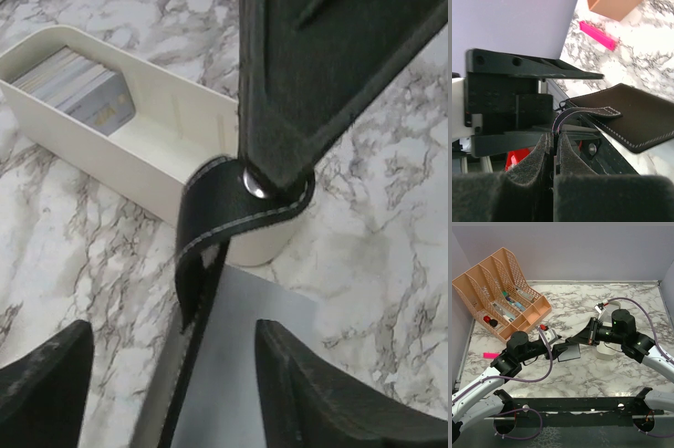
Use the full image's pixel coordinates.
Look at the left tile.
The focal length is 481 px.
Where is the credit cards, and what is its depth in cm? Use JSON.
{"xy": [74, 83], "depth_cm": 48.0}
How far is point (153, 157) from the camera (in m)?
0.49
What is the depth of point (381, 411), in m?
0.08
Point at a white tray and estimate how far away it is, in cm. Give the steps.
Pixel: (168, 149)
Opposite edges: (79, 168), (143, 61)
Size in pixels = sqrt((143 - 79)^2 + (168 - 61)^2) = 125 px
Actual size ≈ 12.0 cm
Distance from the camera = focal length * actual size / size in pixels = 481 * 12.0 / 125 = 46.2 cm
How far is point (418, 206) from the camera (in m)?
0.44
